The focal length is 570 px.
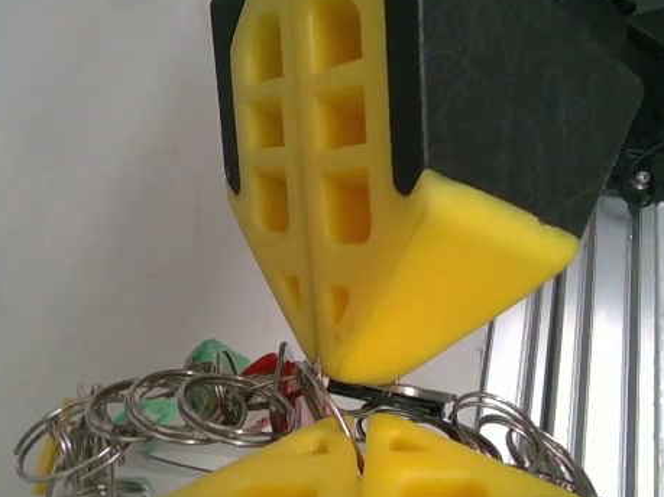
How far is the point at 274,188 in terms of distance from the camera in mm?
96

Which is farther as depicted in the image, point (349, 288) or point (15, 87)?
point (15, 87)

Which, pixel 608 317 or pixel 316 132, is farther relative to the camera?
pixel 608 317

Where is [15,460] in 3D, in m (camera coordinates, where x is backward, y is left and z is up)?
(-0.363, 0.197, -0.132)

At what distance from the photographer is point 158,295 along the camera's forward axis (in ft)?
1.328

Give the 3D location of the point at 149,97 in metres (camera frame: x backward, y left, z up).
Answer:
(-0.492, 0.157, 0.130)

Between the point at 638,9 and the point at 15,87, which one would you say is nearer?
the point at 638,9

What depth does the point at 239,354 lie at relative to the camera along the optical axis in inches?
14.56

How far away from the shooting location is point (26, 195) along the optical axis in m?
0.456

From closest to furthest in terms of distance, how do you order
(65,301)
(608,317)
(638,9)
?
(638,9)
(608,317)
(65,301)

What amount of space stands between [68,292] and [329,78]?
38.9cm

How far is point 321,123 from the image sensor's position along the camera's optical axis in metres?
0.081

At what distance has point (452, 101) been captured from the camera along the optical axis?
66mm

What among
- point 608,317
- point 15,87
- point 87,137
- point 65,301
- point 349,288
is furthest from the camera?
point 15,87

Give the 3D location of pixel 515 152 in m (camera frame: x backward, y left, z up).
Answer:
(-0.074, -0.024, 0.013)

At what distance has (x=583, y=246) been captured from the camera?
1.291 feet

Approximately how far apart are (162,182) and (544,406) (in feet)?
1.048

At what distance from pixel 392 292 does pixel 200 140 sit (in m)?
0.417

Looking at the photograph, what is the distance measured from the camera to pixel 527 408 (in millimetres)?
347

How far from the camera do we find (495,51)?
0.070 meters

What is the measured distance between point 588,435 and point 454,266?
31.3 centimetres
